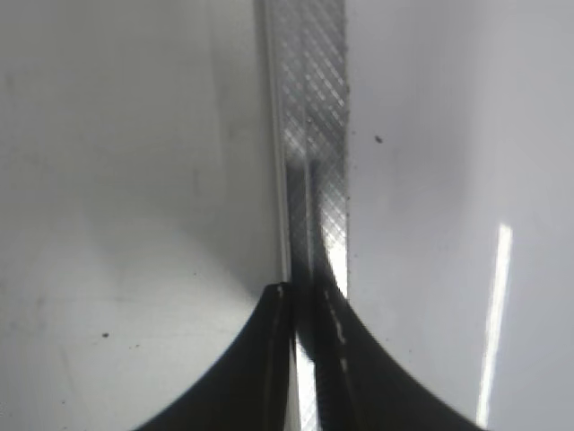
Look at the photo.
The camera sees point (x=136, y=136) at a depth of 10.0cm.
Measured from the camera, point (x=422, y=277) is 12.2cm away.
The segment joining point (x=295, y=390) and point (x=246, y=171) has a length of 6.5cm.
Point (x=413, y=109) sits 10.7cm from the camera.
From where the picture was taken, point (x=246, y=171) is about 10.7cm away.
Point (x=422, y=277) and point (x=136, y=136) sit about 8.3cm from each other.
Point (x=295, y=390) sits 12.6cm from the camera.
